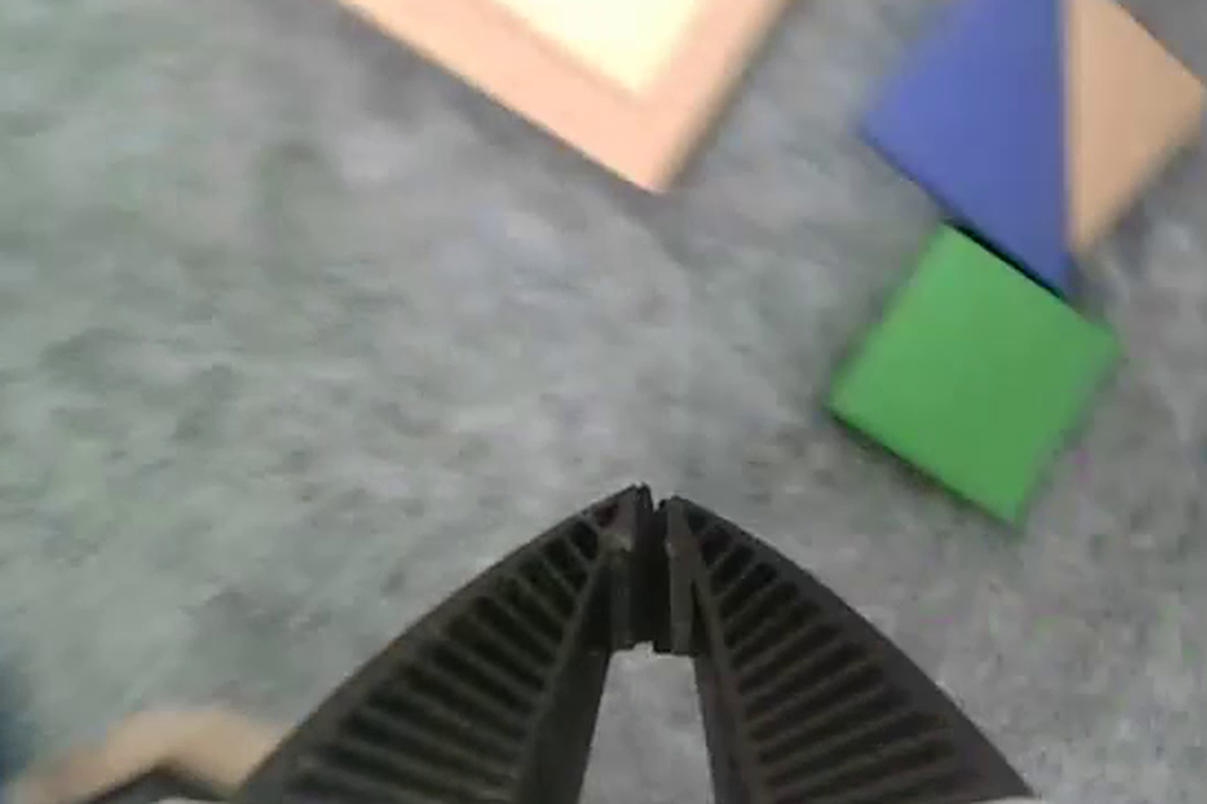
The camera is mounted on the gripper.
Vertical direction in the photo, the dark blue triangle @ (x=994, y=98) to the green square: down.
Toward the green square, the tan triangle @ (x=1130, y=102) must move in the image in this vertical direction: down.
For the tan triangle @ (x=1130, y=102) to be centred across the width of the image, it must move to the left.
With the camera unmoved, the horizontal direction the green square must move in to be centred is left.
